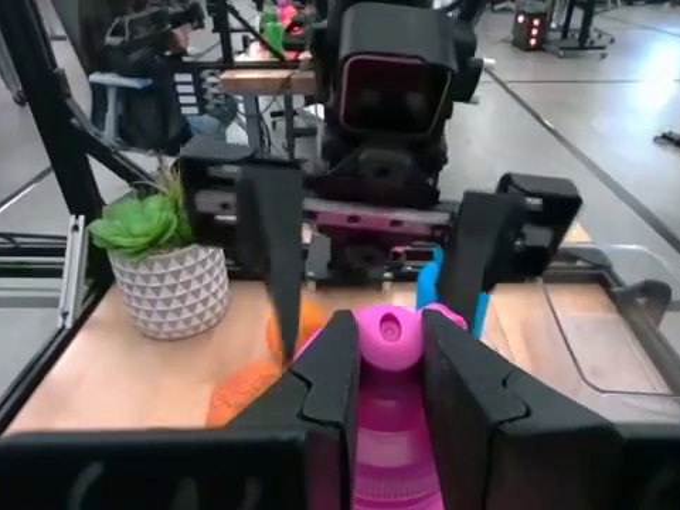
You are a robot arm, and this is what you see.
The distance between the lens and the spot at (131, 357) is fifty-six centimetres.
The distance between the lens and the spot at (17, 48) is fifty-one centimetres.
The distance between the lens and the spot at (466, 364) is eight centimetres.
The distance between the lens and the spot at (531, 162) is three hundred four centimetres.
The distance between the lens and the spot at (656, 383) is fifty centimetres.
